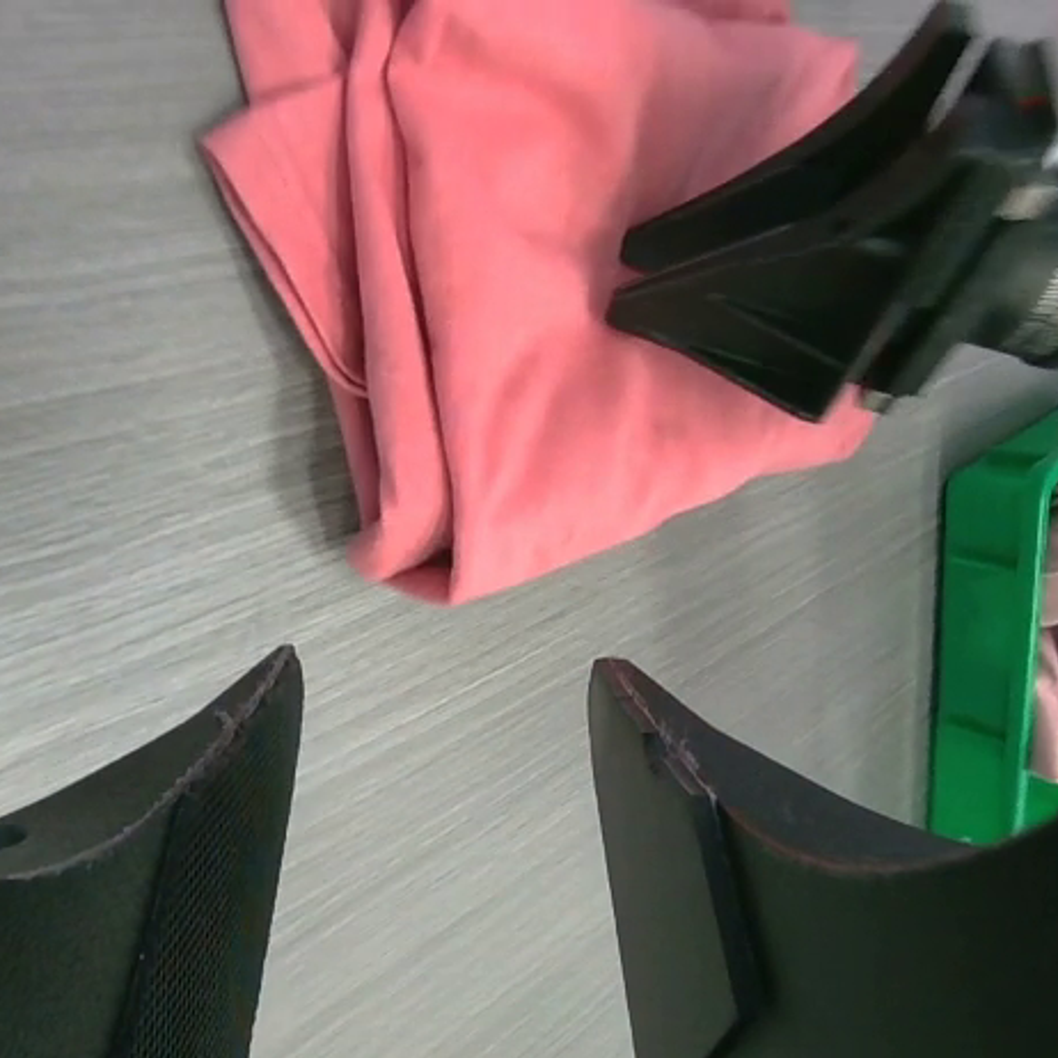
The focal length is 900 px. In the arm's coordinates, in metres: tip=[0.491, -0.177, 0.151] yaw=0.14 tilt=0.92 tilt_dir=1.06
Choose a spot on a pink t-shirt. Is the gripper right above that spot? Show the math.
Pink t-shirt: at (516, 298)
Where the gripper would land: (157, 550)
Error right in the picture ≈ 0.106 m
Error up in the picture ≈ 0.072 m
Picture right, in the arm's axes = (cos(yaw), sin(yaw)) = (cos(0.14), sin(0.14)) = (0.990, 0.140)
Picture up, in the arm's axes = (-sin(yaw), cos(yaw)) = (-0.140, 0.990)
Move = error right · picture right + error up · picture up = 0.106 · (0.990, 0.140) + 0.072 · (-0.140, 0.990) = (0.095, 0.086) m
Target = tip + move = (0.491, -0.177) + (0.095, 0.086) = (0.586, -0.091) m
Length of the move = √(0.095² + 0.086²) = 0.128 m
Lined up (within 0.02 m)? 0.128 ≥ 0.02, so no
